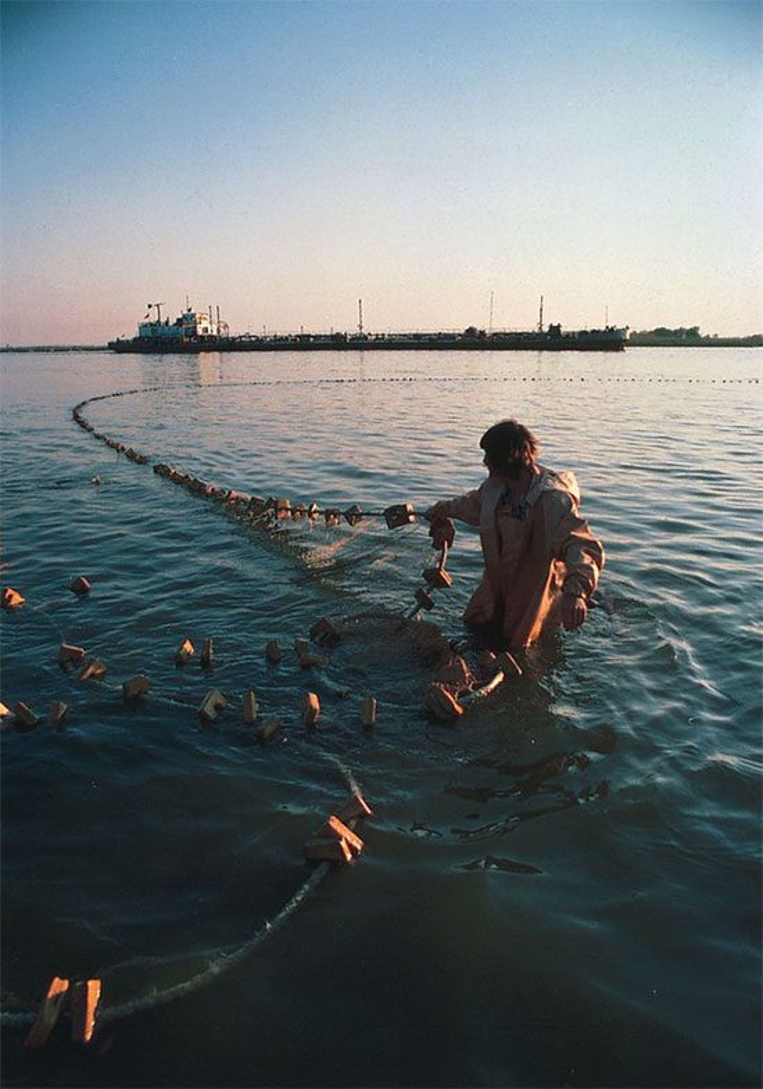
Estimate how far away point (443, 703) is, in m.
5.12
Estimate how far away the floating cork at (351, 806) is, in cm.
394.3
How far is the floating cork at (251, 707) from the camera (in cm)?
508.2
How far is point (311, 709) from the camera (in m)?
4.98
